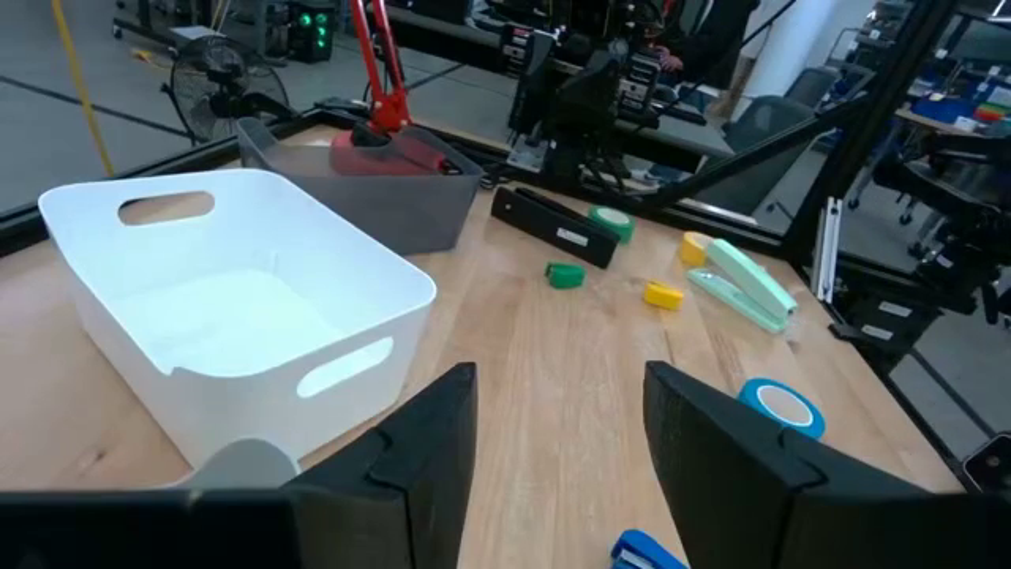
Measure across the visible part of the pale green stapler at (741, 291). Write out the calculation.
Actual span ≈ 5.1 cm
Opposite edges: (732, 306), (758, 266)
Apparent span = √((758 - 732)² + (306 - 266)²) = 48 px
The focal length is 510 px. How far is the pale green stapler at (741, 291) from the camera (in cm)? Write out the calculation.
Depth = focal length · actual span / apparent span = 510 · 5.1 / 48 = 54.2 cm
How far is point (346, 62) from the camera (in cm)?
486.2
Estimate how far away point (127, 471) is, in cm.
24.5
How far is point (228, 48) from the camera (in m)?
2.55
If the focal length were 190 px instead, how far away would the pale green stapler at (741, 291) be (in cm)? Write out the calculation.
Depth = focal length · actual span / apparent span = 190 · 5.1 / 48 = 20.2 cm
